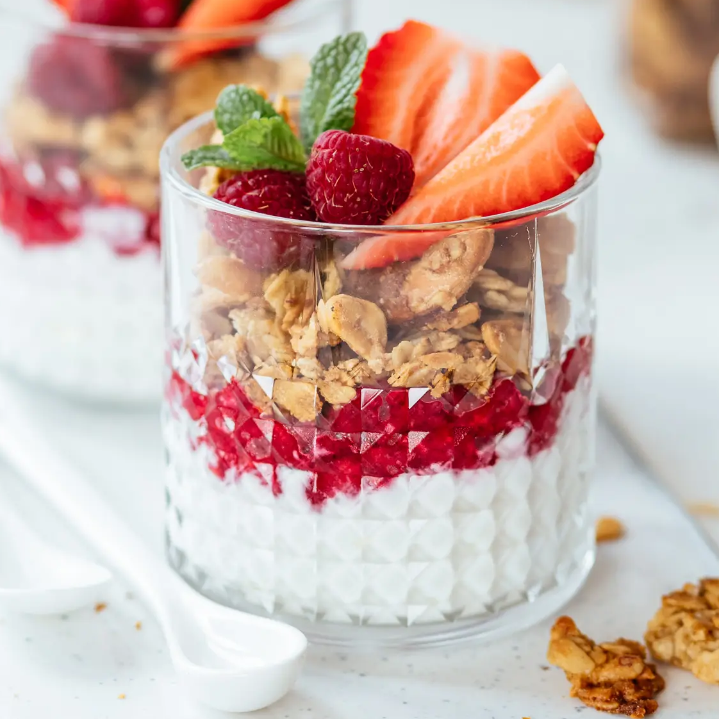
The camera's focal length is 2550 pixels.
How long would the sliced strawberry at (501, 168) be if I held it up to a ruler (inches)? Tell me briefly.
close to 2.0in
